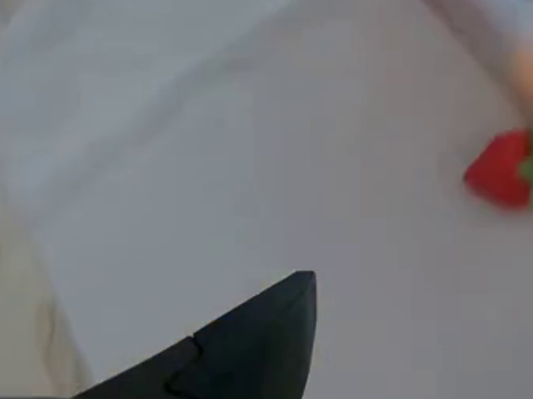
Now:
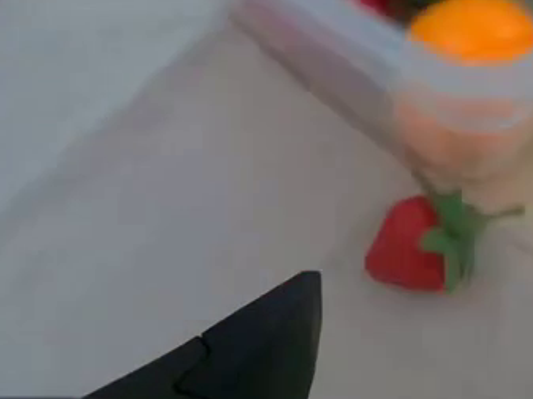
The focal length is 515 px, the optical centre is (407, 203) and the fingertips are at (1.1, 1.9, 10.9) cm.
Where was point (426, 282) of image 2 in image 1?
[513, 199]
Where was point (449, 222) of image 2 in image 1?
out of view
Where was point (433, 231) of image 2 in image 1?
[527, 161]
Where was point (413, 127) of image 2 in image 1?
[526, 73]
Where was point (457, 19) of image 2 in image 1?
out of view
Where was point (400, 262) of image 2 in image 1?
[494, 180]
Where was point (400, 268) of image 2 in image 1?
[494, 185]
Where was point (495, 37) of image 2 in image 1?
out of view
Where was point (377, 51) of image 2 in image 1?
[509, 2]
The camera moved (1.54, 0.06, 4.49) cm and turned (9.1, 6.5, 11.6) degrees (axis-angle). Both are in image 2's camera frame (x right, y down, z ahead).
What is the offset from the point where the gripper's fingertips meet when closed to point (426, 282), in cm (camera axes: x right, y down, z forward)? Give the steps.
Match in image 1: (513, 199)
Lens distortion: small
Corrected for the turn = (513, 199) rotated by (-9.1, -6.5, -11.6) degrees = (459, 265)
Shift in x = 459 - 426 = 33 px
Pixels from centre = 459 - 407 = 52 px
Depth = (focal length * move right - pixels from centre * move ahead) / shift = (515 * 1.54 - 52 * 4.49) / 33 = (793.1 - 233.48) / 33 = 559.62 / 33 = 17.0 cm
Right of the camera = (x - centre x) * depth / focal length = (426 - 407) * 17.0 / 515 = 0.6 cm
Down from the camera = (y - centre y) * depth / focal length = (282 - 203) * 17.0 / 515 = 2.6 cm
From the fingertips = (right, down, depth) - fingertips = (0.6, 2.6, 17.0) - (1.1, 1.9, 10.9) = (-0.5, 0.7, 6.1) cm
Would the fingertips close on that exact spot? no
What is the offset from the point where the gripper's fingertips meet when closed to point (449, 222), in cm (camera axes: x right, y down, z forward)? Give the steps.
Match in image 1: out of view, so can't triangulate
Depth by eye ~ 16.8 cm
Right of the camera = (x - centre x) * depth / focal length = (449 - 407) * 16.8 / 515 = 1.4 cm
Down from the camera = (y - centre y) * depth / focal length = (222 - 203) * 16.8 / 515 = 0.6 cm
From the fingertips = (right, down, depth) - fingertips = (1.4, 0.6, 16.8) - (1.1, 1.9, 10.9) = (0.3, -1.3, 5.9) cm
Would the fingertips close on that exact spot? no
